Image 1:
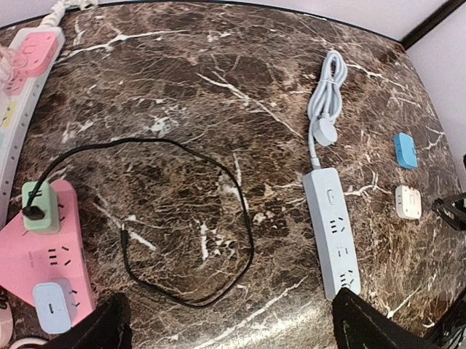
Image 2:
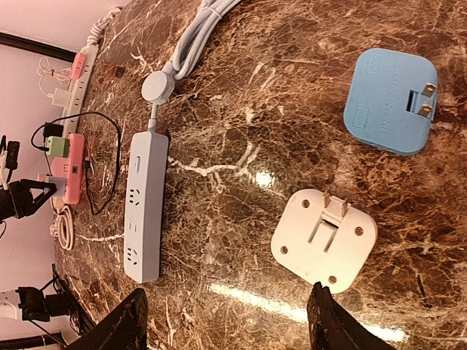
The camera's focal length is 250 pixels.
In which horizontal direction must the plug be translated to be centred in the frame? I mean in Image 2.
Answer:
left
